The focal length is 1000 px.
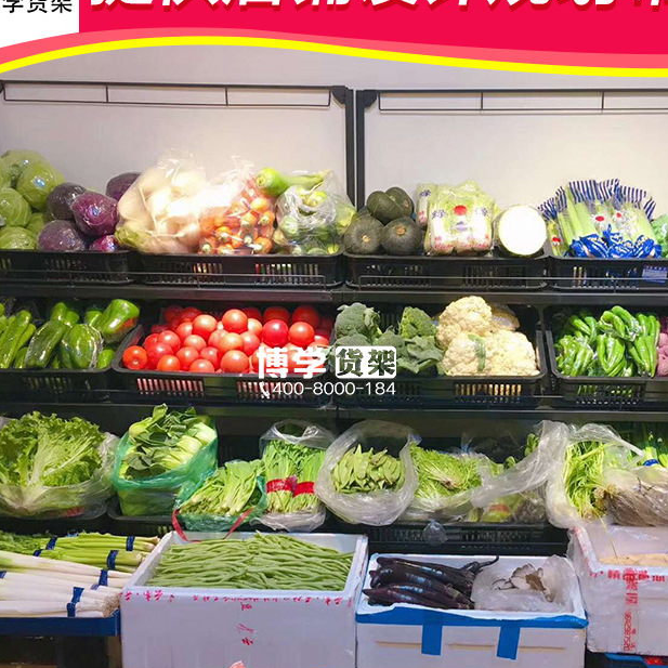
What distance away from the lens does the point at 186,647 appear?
314 centimetres

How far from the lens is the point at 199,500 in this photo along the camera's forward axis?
11.7ft

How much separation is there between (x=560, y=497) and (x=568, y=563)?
0.27m

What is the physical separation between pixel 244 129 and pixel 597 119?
4.72 feet

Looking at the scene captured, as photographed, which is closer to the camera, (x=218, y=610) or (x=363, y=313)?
(x=218, y=610)

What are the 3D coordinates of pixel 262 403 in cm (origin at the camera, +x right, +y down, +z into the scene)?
(-27, 26, 375)

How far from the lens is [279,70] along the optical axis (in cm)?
412

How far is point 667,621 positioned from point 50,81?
10.4 feet

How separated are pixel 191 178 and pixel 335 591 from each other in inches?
66.3

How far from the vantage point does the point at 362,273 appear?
12.4 feet

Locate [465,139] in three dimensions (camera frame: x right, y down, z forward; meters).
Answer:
(0.54, -0.80, 4.12)

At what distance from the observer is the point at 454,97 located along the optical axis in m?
4.11

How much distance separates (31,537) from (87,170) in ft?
5.19

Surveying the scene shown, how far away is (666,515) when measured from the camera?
332 cm

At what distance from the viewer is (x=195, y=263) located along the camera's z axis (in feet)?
12.5

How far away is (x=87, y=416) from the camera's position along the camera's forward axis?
3.84m

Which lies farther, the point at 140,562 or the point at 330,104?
the point at 330,104

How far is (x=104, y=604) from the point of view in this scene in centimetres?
315

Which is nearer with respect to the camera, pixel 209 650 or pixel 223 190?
pixel 209 650

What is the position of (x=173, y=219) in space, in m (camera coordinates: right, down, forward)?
(-0.60, -0.43, 3.78)

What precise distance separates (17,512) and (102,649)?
1.89 feet
